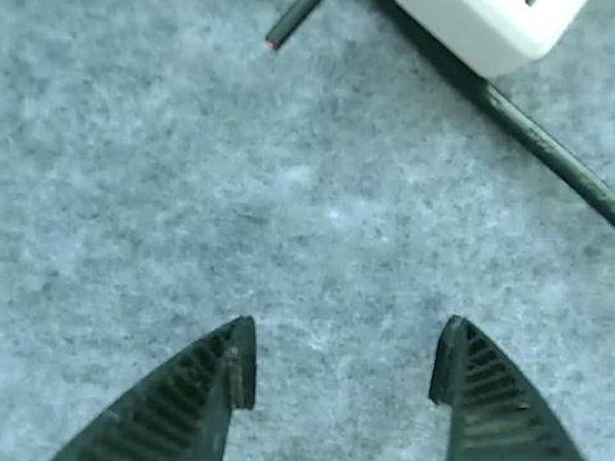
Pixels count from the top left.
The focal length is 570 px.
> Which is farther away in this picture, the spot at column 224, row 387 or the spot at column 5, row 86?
spot at column 5, row 86
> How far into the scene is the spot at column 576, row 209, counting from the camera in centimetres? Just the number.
15.2
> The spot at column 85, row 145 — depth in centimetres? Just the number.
14.6
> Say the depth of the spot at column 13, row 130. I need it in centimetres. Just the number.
14.5
